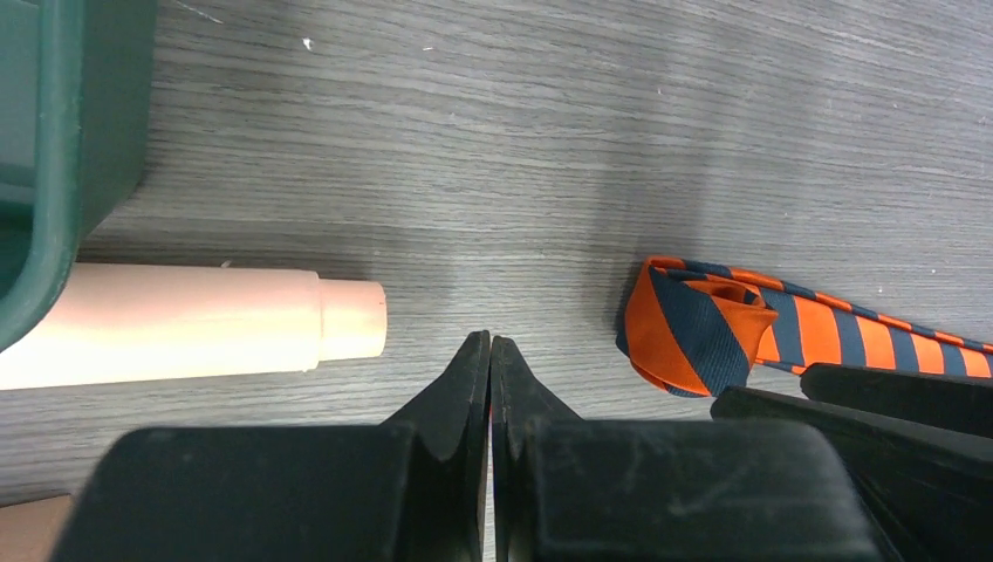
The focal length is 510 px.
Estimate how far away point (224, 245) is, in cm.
15.9
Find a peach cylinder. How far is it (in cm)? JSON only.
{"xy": [146, 322], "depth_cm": 13.1}
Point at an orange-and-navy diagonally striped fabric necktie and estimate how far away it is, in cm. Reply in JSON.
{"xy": [718, 319], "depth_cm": 18.1}
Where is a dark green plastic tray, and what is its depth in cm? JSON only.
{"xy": [77, 43], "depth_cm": 6.8}
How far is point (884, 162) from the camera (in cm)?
25.6
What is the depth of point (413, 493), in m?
0.039
